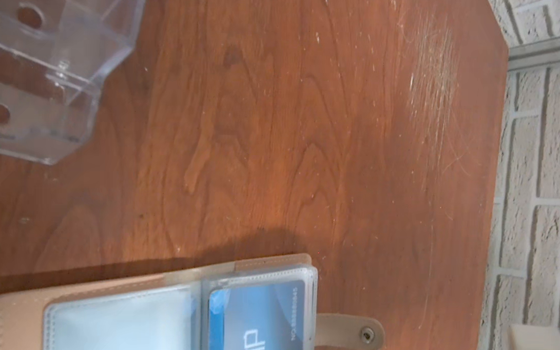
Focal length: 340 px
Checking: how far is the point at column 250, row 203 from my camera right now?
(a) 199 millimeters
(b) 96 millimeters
a
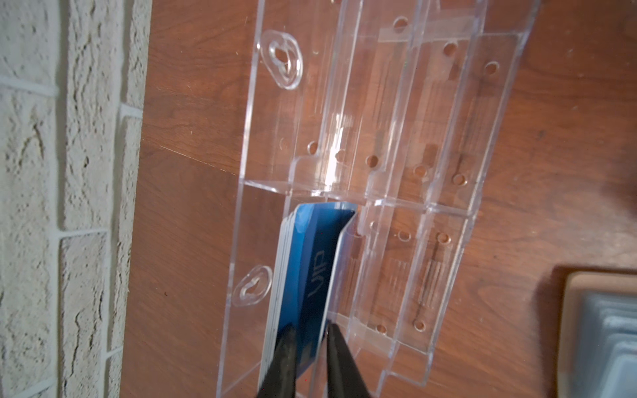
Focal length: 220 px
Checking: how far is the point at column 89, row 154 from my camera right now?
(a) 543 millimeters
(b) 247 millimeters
b
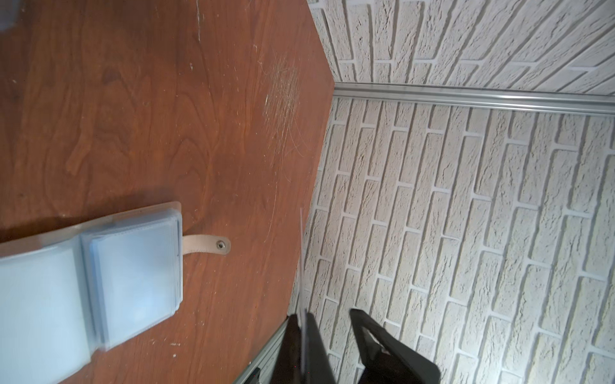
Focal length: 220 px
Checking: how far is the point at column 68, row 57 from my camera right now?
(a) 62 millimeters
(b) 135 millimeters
b
